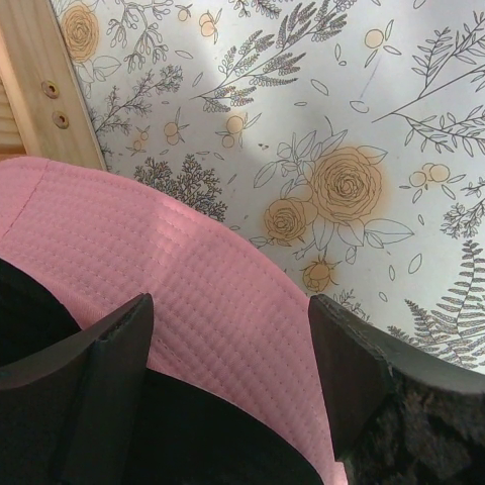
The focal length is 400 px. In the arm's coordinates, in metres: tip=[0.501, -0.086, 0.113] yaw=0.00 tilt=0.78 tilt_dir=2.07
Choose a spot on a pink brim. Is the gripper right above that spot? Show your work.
Pink brim: at (100, 237)
Spot straight below the gripper: (236, 292)
Error right in the image ≈ -0.053 m
Error up in the image ≈ 0.020 m
Image right, in the arm's axes = (cos(yaw), sin(yaw)) = (cos(0.00), sin(0.00)) = (1.000, 0.000)
Image up, in the arm's axes = (-sin(yaw), cos(yaw)) = (0.000, 1.000)
Move = error right · image right + error up · image up = -0.053 · (1.000, 0.000) + 0.020 · (0.000, 1.000) = (-0.053, 0.020) m
Goal = tip + move = (0.501, -0.086) + (-0.053, 0.020) = (0.448, -0.066) m
Distance to move = √((-0.053)² + 0.020²) = 0.057 m
Lined up (within 0.02 m)? 0.057 ≥ 0.02, so no
